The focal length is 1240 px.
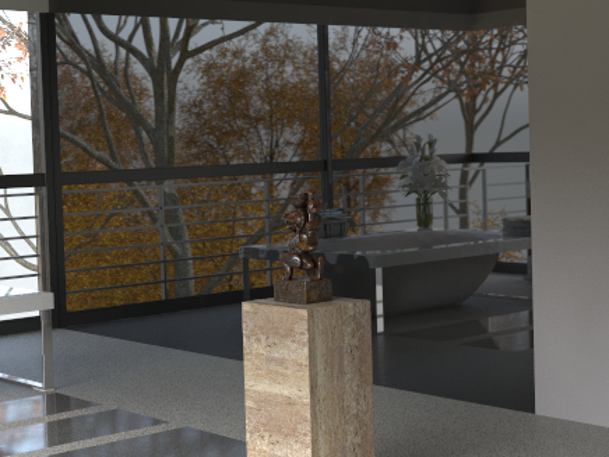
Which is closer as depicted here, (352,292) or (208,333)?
(352,292)

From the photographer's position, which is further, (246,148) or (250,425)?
(246,148)

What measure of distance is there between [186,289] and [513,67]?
2705mm

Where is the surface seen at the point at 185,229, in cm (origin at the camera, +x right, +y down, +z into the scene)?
(-72, 1, 738)

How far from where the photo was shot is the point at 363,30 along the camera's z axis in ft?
20.3

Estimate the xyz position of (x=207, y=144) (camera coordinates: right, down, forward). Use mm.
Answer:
(-565, -487, 7160)

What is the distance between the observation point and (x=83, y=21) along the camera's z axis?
804 cm

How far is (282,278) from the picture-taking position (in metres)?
4.21

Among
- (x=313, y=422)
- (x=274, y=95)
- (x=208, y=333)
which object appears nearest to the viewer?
(x=313, y=422)

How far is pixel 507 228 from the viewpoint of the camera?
562cm

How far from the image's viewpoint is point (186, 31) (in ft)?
23.7

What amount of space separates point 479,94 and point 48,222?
3.80 meters

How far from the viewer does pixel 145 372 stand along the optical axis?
22.2 feet

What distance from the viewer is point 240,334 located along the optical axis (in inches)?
278

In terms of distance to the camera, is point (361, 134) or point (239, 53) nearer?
point (361, 134)

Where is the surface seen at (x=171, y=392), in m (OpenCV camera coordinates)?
(-0.67, 0.82, 6.22)

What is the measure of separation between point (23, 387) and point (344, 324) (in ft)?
9.38

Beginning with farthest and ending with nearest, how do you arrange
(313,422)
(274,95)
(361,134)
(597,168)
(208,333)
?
(208,333)
(274,95)
(361,134)
(597,168)
(313,422)

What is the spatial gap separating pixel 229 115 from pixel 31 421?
2219 mm

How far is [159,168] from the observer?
752 centimetres

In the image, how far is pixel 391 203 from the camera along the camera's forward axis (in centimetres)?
612

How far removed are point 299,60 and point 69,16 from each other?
2305mm

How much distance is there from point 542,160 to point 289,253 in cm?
170
